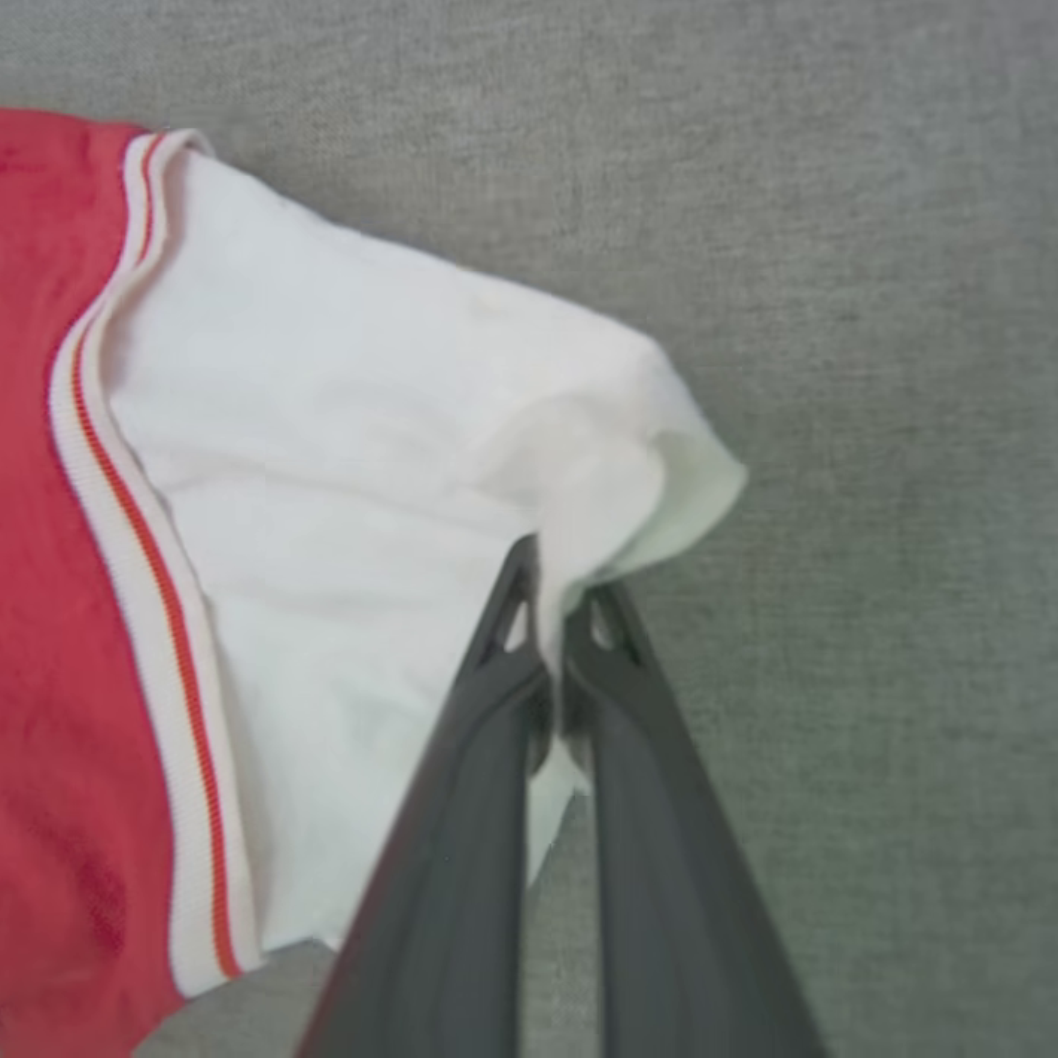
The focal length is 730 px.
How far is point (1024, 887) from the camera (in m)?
0.115
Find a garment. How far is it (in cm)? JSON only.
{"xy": [91, 452], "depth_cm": 14.3}
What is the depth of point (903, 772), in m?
0.119
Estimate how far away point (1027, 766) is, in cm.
11.5
